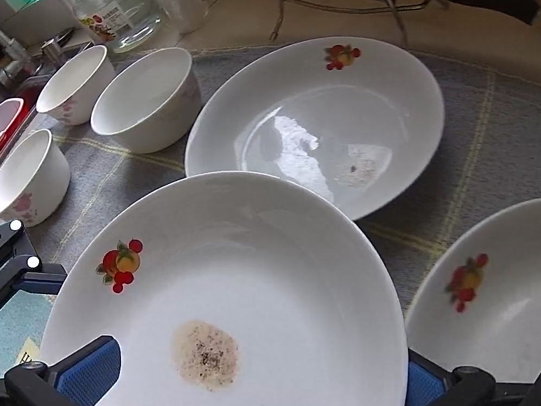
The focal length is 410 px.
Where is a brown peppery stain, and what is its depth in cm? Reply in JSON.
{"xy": [203, 350], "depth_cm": 17.1}
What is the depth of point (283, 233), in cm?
15.9
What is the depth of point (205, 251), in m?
0.178
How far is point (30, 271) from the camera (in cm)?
20.4
